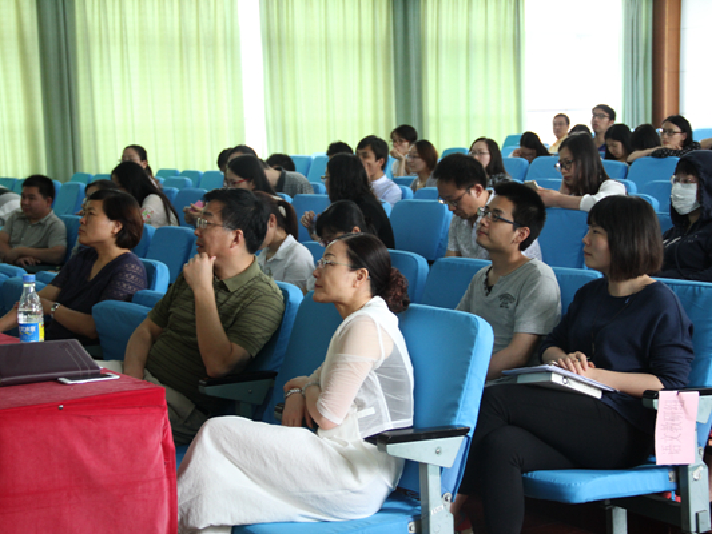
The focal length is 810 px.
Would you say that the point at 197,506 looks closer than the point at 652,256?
Yes

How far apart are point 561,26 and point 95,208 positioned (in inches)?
424

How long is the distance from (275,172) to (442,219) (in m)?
2.11

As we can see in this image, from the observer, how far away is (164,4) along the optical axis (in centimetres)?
990

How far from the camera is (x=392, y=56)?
37.2 feet

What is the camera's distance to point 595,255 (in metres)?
2.16

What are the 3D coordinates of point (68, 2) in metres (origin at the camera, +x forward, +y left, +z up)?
(9.50, 3.39, 3.13)

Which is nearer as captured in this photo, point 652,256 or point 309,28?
point 652,256

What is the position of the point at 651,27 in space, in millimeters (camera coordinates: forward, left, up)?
(12395, -4549, 3695)

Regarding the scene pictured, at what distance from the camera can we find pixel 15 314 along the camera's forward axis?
10.2 feet

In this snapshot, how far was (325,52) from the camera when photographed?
10.9m

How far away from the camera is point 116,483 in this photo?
62.5 inches

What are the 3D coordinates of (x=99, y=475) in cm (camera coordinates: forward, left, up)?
(157, 50, -41)

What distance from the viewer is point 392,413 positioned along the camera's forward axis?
1875mm

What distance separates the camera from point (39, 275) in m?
3.86

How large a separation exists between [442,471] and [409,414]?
0.15 m

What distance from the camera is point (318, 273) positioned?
2.05 meters

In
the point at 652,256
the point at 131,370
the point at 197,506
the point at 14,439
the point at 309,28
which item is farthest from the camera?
the point at 309,28

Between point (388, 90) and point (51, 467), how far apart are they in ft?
34.0

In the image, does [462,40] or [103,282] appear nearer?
[103,282]

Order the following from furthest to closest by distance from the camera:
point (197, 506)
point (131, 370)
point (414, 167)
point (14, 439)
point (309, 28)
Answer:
point (309, 28), point (414, 167), point (131, 370), point (197, 506), point (14, 439)

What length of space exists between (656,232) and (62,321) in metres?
2.11

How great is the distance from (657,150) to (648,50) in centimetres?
722
